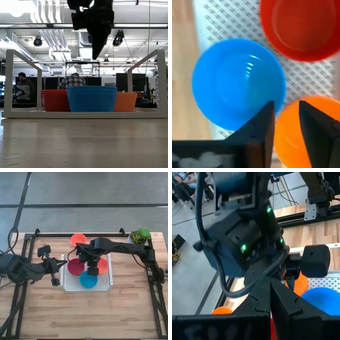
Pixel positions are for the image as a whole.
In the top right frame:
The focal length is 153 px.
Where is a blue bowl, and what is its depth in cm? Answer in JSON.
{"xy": [237, 81], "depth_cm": 24.2}
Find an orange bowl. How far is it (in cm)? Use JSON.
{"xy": [289, 132], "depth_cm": 25.3}
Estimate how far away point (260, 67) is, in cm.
23.3
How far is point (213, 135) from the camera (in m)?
0.267
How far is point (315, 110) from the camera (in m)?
0.089
